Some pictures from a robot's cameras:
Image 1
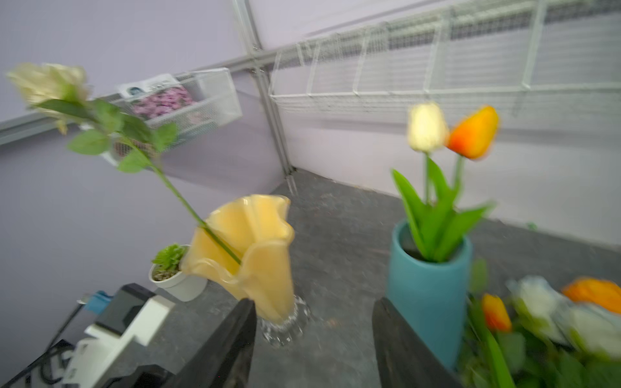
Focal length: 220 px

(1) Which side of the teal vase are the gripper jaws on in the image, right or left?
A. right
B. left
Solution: B. left
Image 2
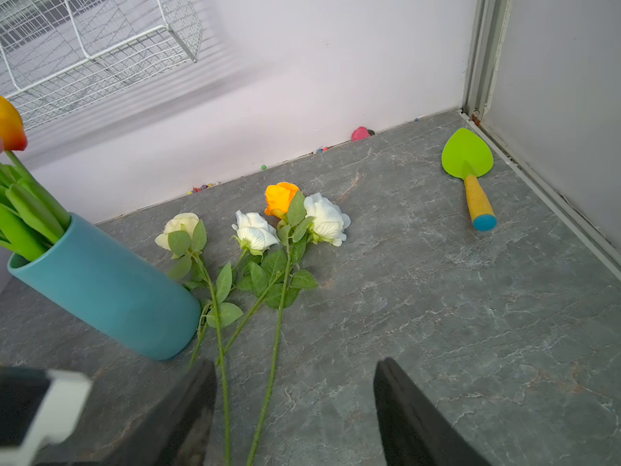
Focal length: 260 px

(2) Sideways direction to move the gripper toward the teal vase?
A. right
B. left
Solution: B. left
